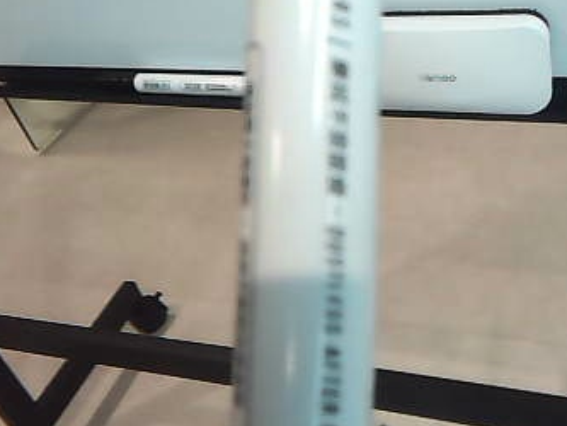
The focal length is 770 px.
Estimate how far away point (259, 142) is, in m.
0.08
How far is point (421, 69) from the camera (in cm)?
45.4
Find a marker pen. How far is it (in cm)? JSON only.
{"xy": [315, 126], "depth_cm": 8.1}
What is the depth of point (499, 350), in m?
1.13
